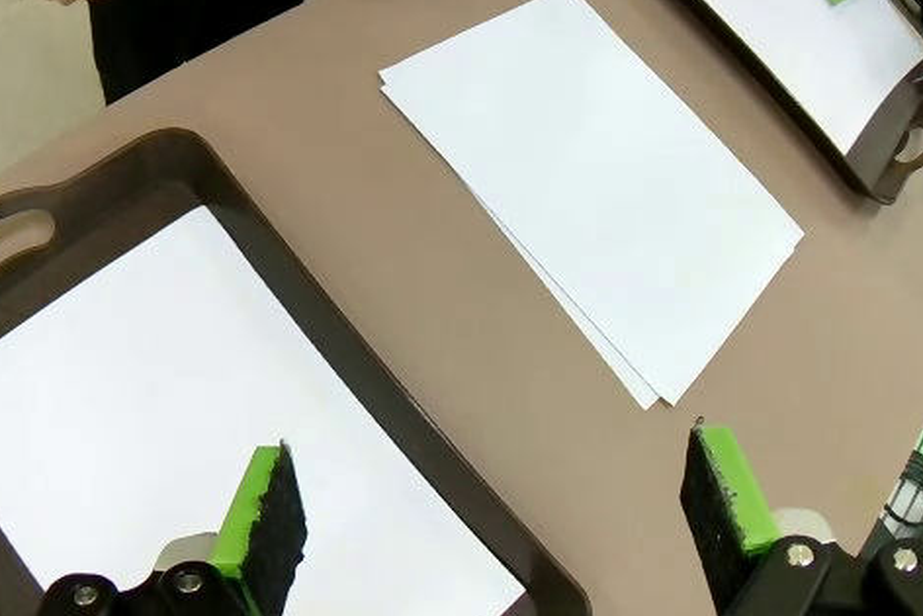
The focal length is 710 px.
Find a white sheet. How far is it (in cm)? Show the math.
Pixel: (593, 165)
Opposite edges: (470, 29), (738, 322)
Size in pixels = √((738 - 470)² + (322 - 29)²) = 397 px
Actual size ≈ 30.0 cm
Depth = focal length × actual size / size in pixels = 710 × 30.0 / 397 = 53.7 cm
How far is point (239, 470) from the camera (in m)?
0.356
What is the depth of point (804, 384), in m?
0.489
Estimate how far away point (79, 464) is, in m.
0.331
